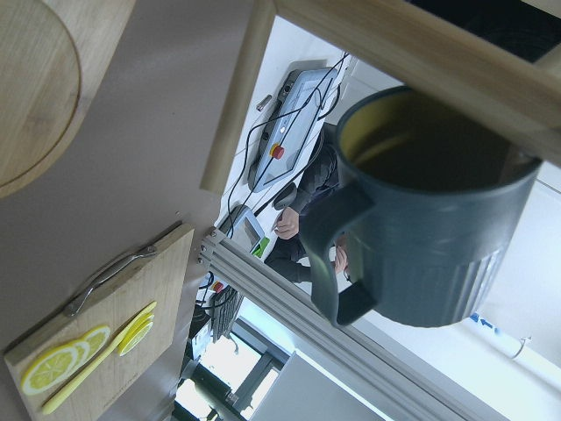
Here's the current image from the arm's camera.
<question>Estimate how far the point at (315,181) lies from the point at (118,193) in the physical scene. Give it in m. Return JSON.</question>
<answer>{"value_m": 1.107}</answer>
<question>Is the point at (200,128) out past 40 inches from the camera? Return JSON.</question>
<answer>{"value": false}</answer>
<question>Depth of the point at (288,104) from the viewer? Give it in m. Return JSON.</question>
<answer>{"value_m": 0.823}</answer>
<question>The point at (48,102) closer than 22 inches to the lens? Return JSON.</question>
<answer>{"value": true}</answer>
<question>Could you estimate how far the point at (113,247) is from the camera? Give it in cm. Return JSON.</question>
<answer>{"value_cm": 41.5}</answer>
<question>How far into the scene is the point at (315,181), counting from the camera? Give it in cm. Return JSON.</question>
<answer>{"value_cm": 143.9}</answer>
